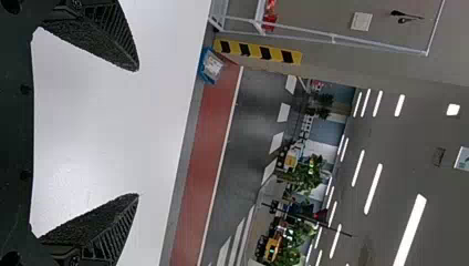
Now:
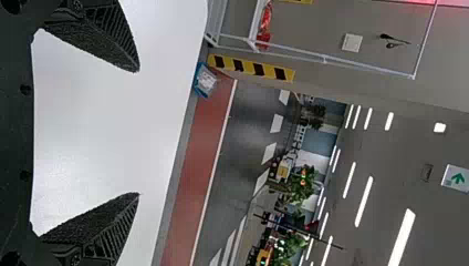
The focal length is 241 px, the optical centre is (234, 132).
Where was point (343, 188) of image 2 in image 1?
[352, 177]
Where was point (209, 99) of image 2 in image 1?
[216, 85]
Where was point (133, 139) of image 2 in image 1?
[145, 94]
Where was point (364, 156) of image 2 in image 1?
[373, 143]
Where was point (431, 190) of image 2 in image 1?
[444, 173]
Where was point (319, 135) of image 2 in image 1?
[326, 125]
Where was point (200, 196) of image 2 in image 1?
[209, 184]
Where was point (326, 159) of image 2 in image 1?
[334, 148]
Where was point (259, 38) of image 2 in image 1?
[265, 19]
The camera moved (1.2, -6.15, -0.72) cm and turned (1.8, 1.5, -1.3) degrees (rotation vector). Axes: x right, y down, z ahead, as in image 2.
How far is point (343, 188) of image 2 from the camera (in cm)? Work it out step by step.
In image 1: (352, 177)
Lens distortion: small
With the camera's turn undone = (352, 177) rotated by (-1.8, -1.5, 1.3) degrees = (344, 187)
Disparity in x = 344 - 343 = 1 px, too small to triangulate
Depth: about 813.5 cm
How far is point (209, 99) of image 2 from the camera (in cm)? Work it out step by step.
In image 1: (216, 85)
Lens distortion: small
With the camera's turn undone = (216, 85) rotated by (-1.8, -1.5, 1.3) degrees = (211, 92)
Disparity in y = 92 - 99 = -7 px, too small to triangulate
Depth: about 252.6 cm
